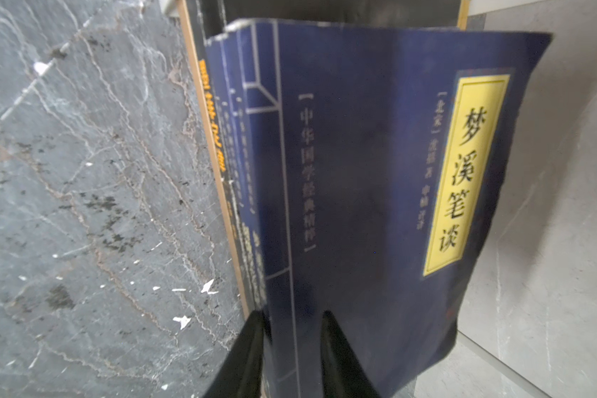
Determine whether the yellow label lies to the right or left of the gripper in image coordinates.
right
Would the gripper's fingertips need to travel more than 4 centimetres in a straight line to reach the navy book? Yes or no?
yes
